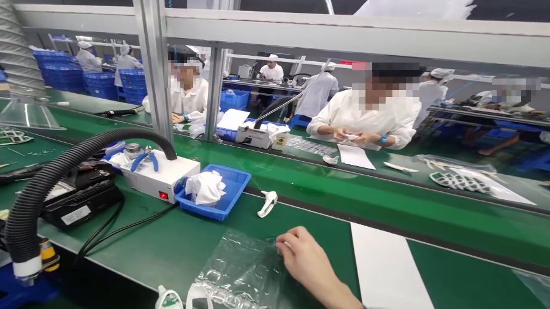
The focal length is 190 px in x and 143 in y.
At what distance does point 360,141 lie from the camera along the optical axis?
43.01 inches

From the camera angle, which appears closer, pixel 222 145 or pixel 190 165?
pixel 190 165

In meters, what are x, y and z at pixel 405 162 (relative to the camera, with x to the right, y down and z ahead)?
(0.634, 0.067, 1.202)

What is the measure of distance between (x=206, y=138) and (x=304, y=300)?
2.618 ft

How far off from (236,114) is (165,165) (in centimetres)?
72.8

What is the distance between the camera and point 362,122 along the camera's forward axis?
1.209m

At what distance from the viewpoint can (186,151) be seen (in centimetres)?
147.6

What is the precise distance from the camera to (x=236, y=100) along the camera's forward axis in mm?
3163

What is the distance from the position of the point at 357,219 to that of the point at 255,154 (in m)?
0.546

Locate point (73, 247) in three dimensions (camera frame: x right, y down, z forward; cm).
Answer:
(-38.2, 23.8, 25.6)

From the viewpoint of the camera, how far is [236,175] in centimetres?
57.0

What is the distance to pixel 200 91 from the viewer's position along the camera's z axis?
1.169 meters

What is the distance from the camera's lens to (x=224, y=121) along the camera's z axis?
1.035 m

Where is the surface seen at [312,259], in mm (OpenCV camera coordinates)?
(60, 226, 314)

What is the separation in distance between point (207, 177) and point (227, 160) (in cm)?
55.4

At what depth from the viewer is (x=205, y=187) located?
37.9cm

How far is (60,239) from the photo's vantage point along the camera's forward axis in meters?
0.265

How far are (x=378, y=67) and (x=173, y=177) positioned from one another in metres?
1.092

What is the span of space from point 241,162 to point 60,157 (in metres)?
0.769
